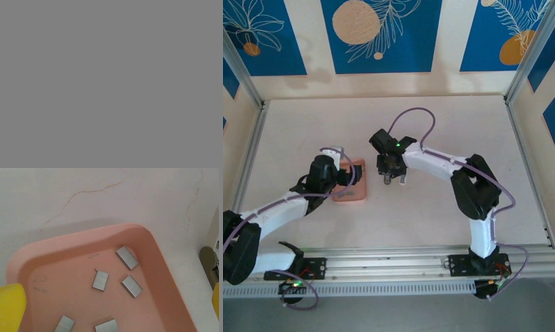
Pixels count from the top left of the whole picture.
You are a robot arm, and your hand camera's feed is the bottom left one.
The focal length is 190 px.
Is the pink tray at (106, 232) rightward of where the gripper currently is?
nope

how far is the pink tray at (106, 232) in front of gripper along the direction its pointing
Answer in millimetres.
93

